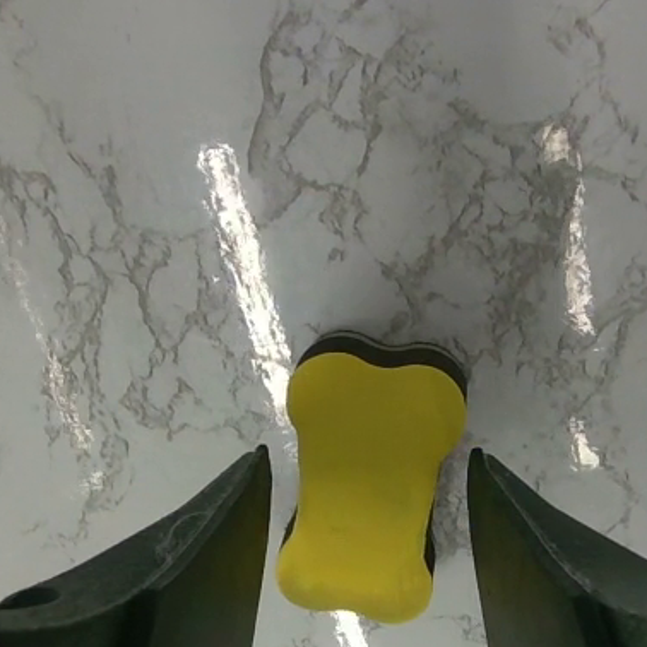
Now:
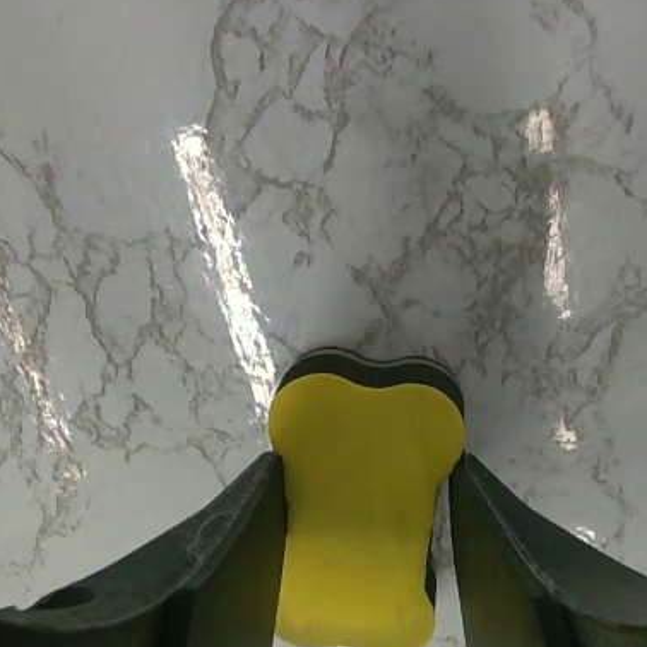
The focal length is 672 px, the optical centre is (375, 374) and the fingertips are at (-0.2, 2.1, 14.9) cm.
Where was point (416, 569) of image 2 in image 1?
[417, 538]
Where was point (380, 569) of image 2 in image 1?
[384, 537]
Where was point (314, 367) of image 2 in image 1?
[328, 347]
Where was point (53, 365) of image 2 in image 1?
[107, 349]
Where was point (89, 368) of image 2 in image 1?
[139, 353]
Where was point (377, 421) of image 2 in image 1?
[385, 399]
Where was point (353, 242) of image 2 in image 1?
[383, 240]
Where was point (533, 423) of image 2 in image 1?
[544, 410]
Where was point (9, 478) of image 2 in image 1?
[60, 454]
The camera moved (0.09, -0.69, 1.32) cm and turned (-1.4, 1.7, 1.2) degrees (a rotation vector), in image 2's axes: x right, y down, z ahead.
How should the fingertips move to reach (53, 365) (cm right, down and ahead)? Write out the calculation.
Same point in image 1: (107, 349)
Lens distortion: small
Corrected for the turn = (107, 349) rotated by (1.4, -1.7, -1.2) degrees = (83, 338)
Shift in x = 83 - 53 = 30 px
Pixels from centre = 83 - 375 = -292 px
Depth = (focal length × move right - pixels from centre × move ahead) / shift = (672 × 0.09 - (-292) × 1.32) / 30 = (60.48 - (-385.44)) / 30 = 445.92 / 30 = 14.9 cm
Right of the camera = (x - centre x) × depth / focal length = (53 - 375) × 14.9 / 672 = -7.1 cm
Down from the camera = (y - centre y) × depth / focal length = (365 - 374) × 14.9 / 672 = -0.2 cm
From the fingertips = (right, down, depth) - fingertips = (-7.1, -0.2, 14.9) - (-0.2, 2.1, 14.9) = (-6.9, -2.3, 0.0) cm
Between the fingers? no
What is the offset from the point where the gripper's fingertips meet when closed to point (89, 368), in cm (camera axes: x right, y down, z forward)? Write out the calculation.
Same point in image 1: (139, 353)
Lens distortion: small
Corrected for the turn = (139, 353) rotated by (1.4, -1.7, -1.2) degrees = (116, 341)
Shift in x = 116 - 89 = 27 px
Pixels from centre = 116 - 375 = -259 px
Depth = (focal length × move right - pixels from centre × move ahead) / shift = (672 × 0.09 - (-259) × 1.32) / 27 = (60.48 - (-341.88)) / 27 = 402.36 / 27 = 14.9 cm
Right of the camera = (x - centre x) × depth / focal length = (89 - 375) × 14.9 / 672 = -6.3 cm
Down from the camera = (y - centre y) × depth / focal length = (368 - 374) × 14.9 / 672 = -0.1 cm
From the fingertips = (right, down, depth) - fingertips = (-6.3, -0.1, 14.9) - (-0.2, 2.1, 14.9) = (-6.1, -2.2, 0.0) cm
Between the fingers? no
